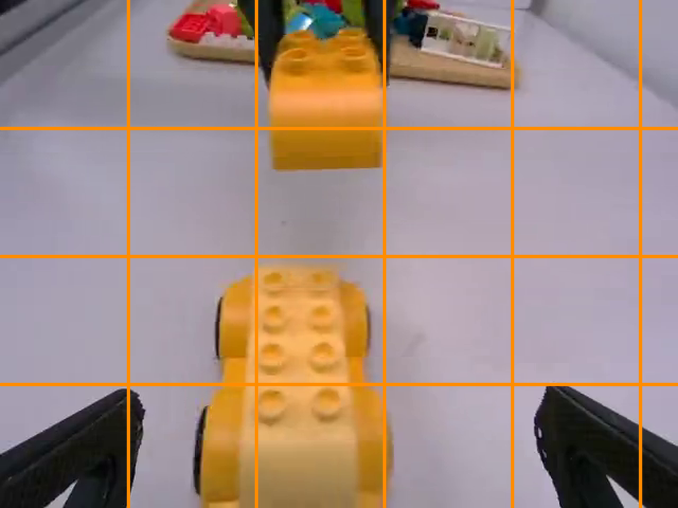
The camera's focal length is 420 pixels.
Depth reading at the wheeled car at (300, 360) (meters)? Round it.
Around 0.13 m
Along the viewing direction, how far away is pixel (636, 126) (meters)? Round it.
Around 0.41 m
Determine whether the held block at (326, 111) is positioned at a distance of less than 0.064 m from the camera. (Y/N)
N
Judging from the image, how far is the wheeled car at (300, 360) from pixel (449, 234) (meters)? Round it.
Around 0.15 m
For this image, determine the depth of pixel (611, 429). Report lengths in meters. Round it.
Around 0.07 m
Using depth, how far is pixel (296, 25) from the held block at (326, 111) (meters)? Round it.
Around 0.37 m
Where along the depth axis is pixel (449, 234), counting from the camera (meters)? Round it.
Around 0.25 m
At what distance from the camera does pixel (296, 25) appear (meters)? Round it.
Around 0.43 m
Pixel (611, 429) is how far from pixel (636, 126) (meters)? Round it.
Around 0.45 m
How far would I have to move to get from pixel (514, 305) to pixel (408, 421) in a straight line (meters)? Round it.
Around 0.09 m
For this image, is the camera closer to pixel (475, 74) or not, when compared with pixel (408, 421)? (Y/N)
N
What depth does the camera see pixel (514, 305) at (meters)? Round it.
Around 0.21 m
